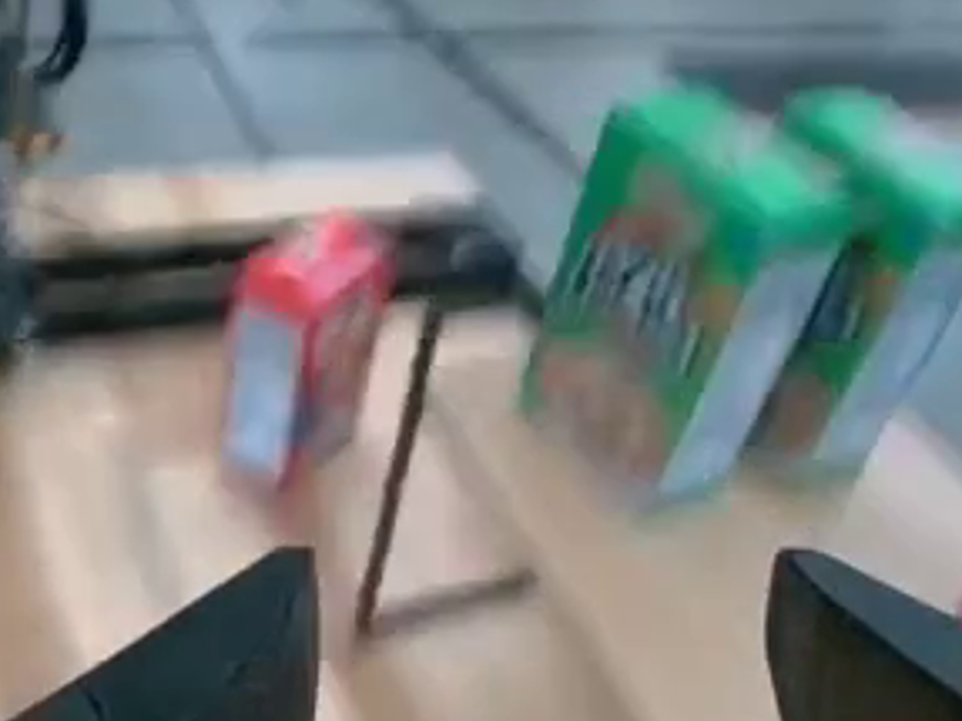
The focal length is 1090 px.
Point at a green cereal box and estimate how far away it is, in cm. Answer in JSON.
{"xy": [715, 223], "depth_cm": 31.5}
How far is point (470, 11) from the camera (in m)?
3.347
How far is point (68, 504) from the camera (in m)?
0.527
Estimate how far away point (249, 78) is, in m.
2.703
